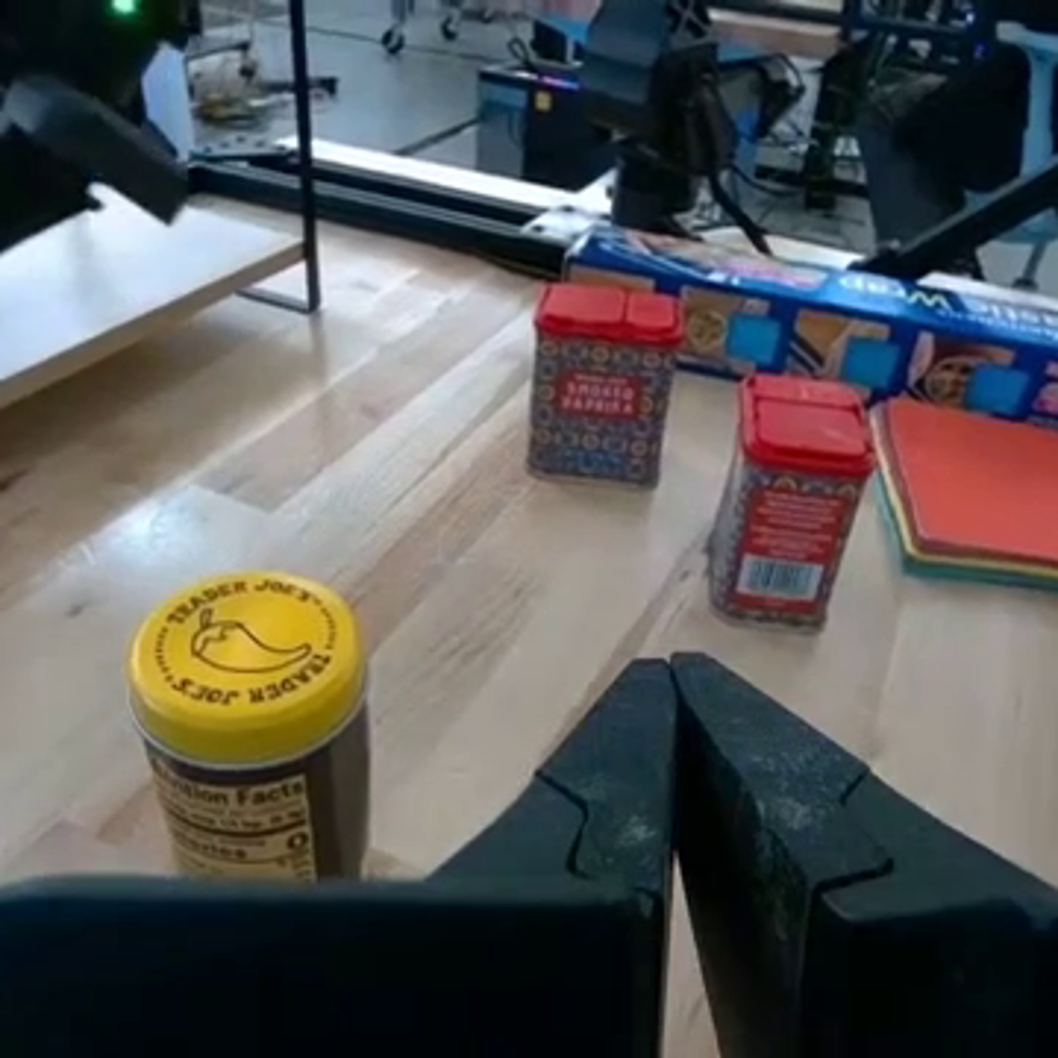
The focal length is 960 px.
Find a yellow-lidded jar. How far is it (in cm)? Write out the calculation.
Position in the image: (248, 671)
Edge pixels: (139, 727), (365, 727)
Span in pixels = 365 - 139 = 226 px
True span: about 4.6 cm
Depth = focal length * true span / span in pixels = 960 * 4.6 / 226 = 19.5 cm
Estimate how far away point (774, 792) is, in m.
0.072
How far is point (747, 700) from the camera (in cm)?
9.1
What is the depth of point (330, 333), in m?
0.572
